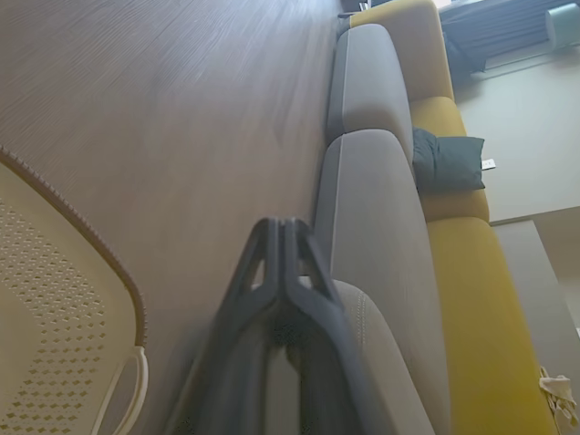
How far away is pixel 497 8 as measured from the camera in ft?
10.220

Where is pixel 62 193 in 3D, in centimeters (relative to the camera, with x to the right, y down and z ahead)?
(-31.5, -3.3, 61.9)

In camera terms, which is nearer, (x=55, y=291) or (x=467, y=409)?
(x=55, y=291)

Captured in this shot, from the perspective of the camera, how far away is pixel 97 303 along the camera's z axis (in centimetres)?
51.2

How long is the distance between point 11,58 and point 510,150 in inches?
102.46

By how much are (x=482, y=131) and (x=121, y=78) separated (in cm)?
253.1

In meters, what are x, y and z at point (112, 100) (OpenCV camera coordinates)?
(-0.301, -0.198, 0.745)

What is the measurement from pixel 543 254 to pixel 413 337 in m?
1.231

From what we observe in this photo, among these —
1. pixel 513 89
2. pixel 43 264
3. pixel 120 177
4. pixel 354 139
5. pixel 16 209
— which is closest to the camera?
pixel 16 209

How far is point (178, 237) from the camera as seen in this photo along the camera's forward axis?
0.859 metres

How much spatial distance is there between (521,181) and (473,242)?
745mm

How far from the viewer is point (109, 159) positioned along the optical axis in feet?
2.353

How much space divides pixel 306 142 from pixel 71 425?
1.388 metres

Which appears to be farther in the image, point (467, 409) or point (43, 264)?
point (467, 409)

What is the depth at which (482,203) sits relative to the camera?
201.7 cm

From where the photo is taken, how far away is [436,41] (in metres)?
2.578

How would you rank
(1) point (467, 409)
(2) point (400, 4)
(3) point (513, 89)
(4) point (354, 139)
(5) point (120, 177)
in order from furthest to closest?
(3) point (513, 89), (2) point (400, 4), (4) point (354, 139), (1) point (467, 409), (5) point (120, 177)

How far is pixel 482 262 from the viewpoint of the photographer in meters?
1.806

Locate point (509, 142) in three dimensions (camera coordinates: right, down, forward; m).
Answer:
(1.305, -0.445, 2.621)

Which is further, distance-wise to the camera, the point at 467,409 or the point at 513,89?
the point at 513,89

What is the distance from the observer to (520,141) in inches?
102.38

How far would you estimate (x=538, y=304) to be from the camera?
1.859 m

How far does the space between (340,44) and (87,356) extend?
234.8 centimetres
